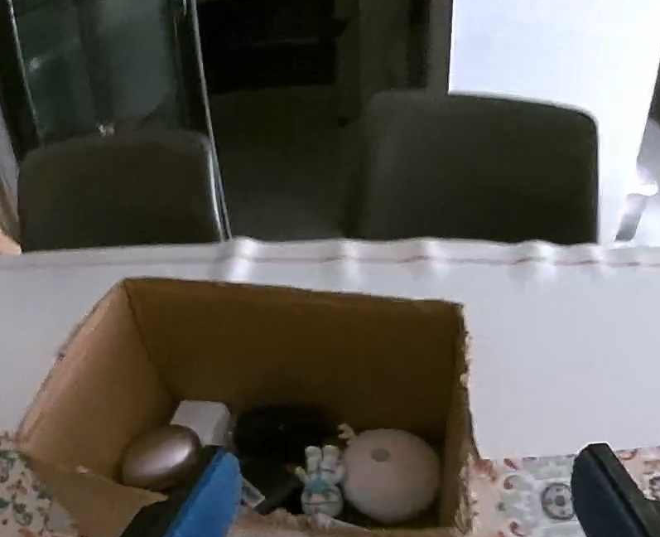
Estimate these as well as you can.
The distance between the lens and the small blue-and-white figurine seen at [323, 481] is 32.1 centimeters.
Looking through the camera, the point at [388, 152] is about 74.6 centimeters away.
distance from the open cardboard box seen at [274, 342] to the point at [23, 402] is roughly 32.1 centimeters
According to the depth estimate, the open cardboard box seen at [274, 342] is 33.4 centimeters from the camera.
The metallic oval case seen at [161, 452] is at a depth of 32.0 centimeters.
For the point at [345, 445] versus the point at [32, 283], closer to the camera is the point at [345, 445].
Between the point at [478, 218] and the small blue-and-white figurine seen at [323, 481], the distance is 52.4 centimeters.
